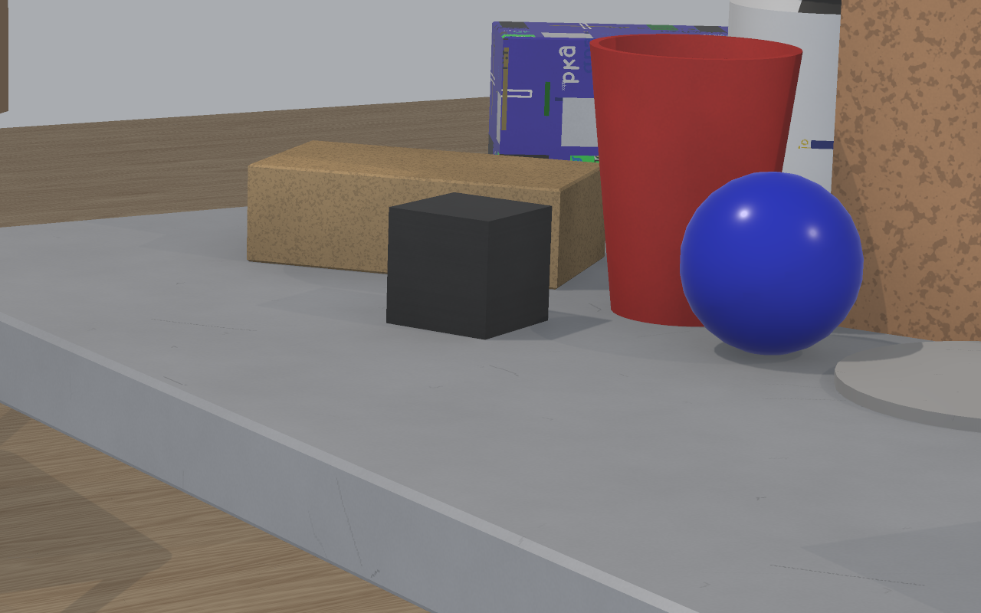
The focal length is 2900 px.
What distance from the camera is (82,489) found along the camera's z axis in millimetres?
3219

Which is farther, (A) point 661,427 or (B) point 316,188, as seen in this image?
(B) point 316,188

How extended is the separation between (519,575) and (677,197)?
0.832ft

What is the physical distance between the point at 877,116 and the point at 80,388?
26.6cm

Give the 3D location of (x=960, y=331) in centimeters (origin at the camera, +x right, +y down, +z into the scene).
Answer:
(15.0, 0.8, 92.3)

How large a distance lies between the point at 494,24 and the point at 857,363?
1.044ft

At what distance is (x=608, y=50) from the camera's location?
925 millimetres

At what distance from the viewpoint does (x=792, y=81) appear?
93.1 centimetres

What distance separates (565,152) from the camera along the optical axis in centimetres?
111.3

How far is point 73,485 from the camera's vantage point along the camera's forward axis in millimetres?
3233

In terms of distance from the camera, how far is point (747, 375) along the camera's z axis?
2.865ft

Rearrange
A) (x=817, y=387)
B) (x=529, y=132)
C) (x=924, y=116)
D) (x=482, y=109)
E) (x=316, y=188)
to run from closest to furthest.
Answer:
1. (x=817, y=387)
2. (x=924, y=116)
3. (x=316, y=188)
4. (x=529, y=132)
5. (x=482, y=109)

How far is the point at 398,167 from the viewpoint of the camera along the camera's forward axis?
1.02 m

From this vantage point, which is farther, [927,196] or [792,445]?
[927,196]

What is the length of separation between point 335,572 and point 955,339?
206.1 cm

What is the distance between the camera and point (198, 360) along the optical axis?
0.87m

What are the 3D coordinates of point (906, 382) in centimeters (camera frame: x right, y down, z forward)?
(12.2, 2.2, 85.2)
